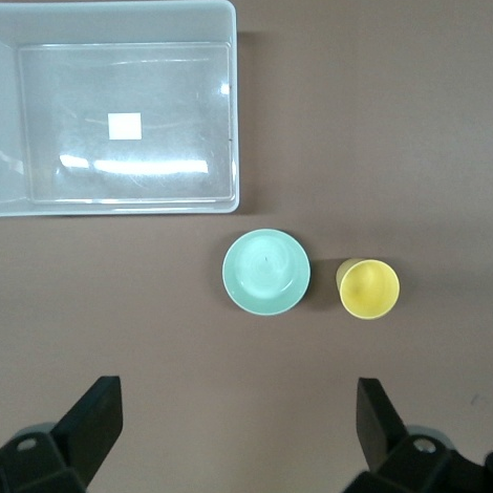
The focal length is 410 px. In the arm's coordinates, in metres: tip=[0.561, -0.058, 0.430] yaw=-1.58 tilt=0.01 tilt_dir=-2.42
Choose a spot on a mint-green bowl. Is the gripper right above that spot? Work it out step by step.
Mint-green bowl: at (266, 264)
Where the gripper would land: (256, 263)
Error right in the picture ≈ 0.016 m
Error up in the picture ≈ -0.003 m
Picture right, in the arm's axes = (cos(yaw), sin(yaw)) = (cos(-1.58), sin(-1.58)) = (-0.009, -1.000)
Picture up, in the arm's axes = (-sin(yaw), cos(yaw)) = (1.000, -0.009)
Move = error right · picture right + error up · picture up = 0.016 · (-0.009, -1.000) + (-0.003) · (1.000, -0.009) = (-0.003, -0.016) m
Target = tip + move = (0.561, -0.058) + (-0.003, -0.016) = (0.558, -0.074) m
Distance to move = √((-0.003)² + (-0.016)²) = 0.016 m
Lined up (within 0.02 m)? 0.016 < 0.02, so yes
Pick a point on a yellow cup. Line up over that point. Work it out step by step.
Yellow cup: at (367, 281)
Where the gripper would land: (256, 263)
Error right in the picture ≈ 0.154 m
Error up in the picture ≈ -0.025 m
Picture right, in the arm's axes = (cos(yaw), sin(yaw)) = (cos(-1.58), sin(-1.58)) = (-0.009, -1.000)
Picture up, in the arm's axes = (-sin(yaw), cos(yaw)) = (1.000, -0.009)
Move = error right · picture right + error up · picture up = 0.154 · (-0.009, -1.000) + (-0.025) · (1.000, -0.009) = (-0.026, -0.154) m
Target = tip + move = (0.561, -0.058) + (-0.026, -0.154) = (0.535, -0.212) m
Distance to move = √((-0.026)² + (-0.154)²) = 0.156 m
Lined up before the move (within 0.02 m)? 0.156 ≥ 0.02, so no
